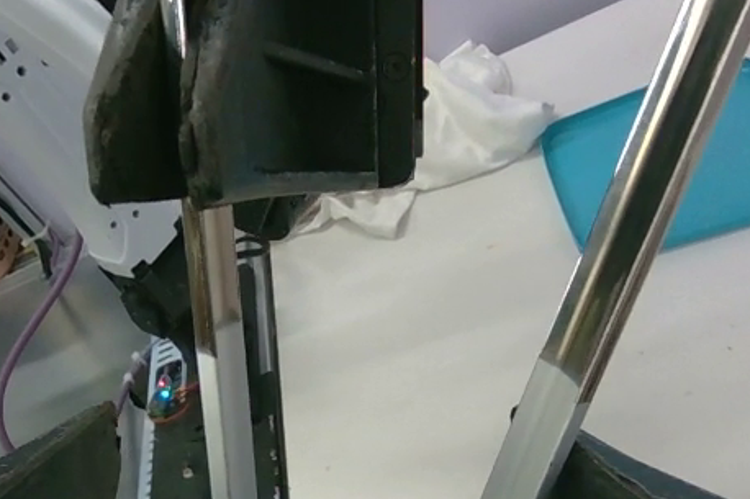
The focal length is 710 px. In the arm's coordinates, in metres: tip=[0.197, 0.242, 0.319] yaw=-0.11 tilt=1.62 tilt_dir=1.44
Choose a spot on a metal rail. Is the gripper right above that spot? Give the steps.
Metal rail: pixel (570, 350)
Going straight down, the gripper lands: below the image
Offset right in the image: about 0.053 m
Offset up in the image: about -0.021 m (as if seen from straight overhead; perspective puts the point's pixel above the landing spot)
Image right, in the arm's axes = (cos(yaw), sin(yaw)) = (cos(-0.11), sin(-0.11)) = (0.994, -0.110)
Image up, in the arm's axes = (-sin(yaw), cos(yaw)) = (0.110, 0.994)
Move = offset right * image right + offset up * image up = 0.053 * (0.994, -0.110) + (-0.021) * (0.110, 0.994) = (0.050, -0.027) m
Goal = tip + move = (0.197, 0.242) + (0.050, -0.027) = (0.247, 0.215) m
Length of the move = sqrt(0.050^2 + (-0.027)^2) = 0.057 m
Lined up (within 0.02 m)? 0.057 >= 0.02, so no
